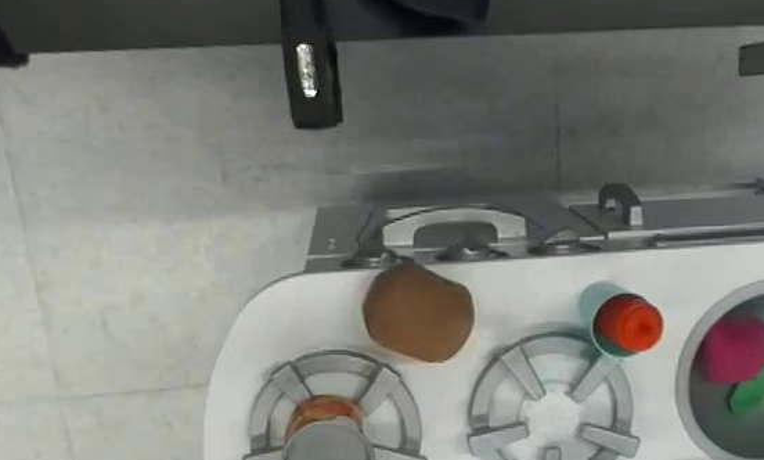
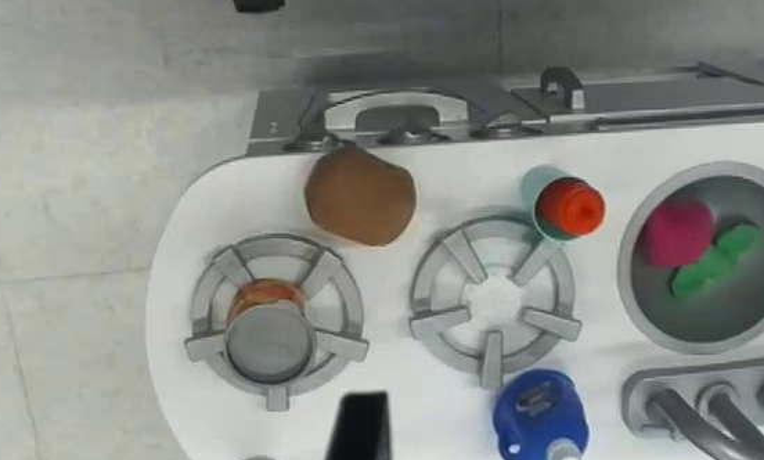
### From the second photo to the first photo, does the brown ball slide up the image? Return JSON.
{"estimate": "no"}

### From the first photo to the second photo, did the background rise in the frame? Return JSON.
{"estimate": "yes"}

